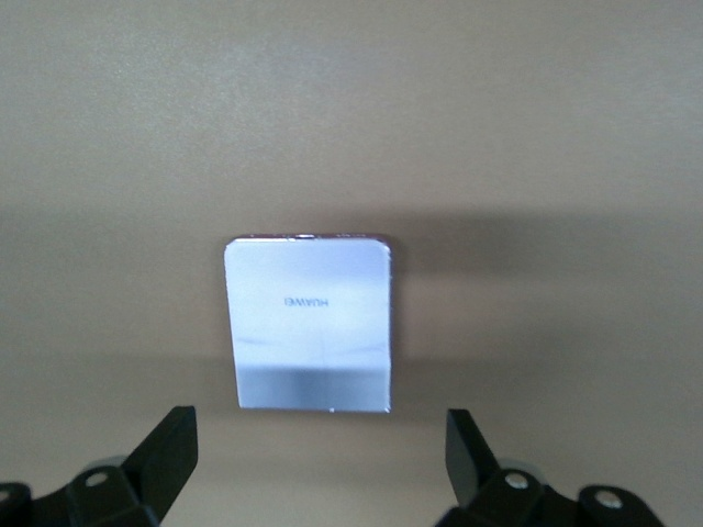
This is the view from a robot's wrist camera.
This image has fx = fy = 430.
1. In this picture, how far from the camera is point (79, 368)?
21.6 cm
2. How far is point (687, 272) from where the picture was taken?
19.7 cm
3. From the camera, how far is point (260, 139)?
18.8 cm
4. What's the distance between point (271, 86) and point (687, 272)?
20.8 cm
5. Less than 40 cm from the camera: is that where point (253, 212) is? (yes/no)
yes
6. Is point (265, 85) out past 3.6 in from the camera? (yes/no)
yes
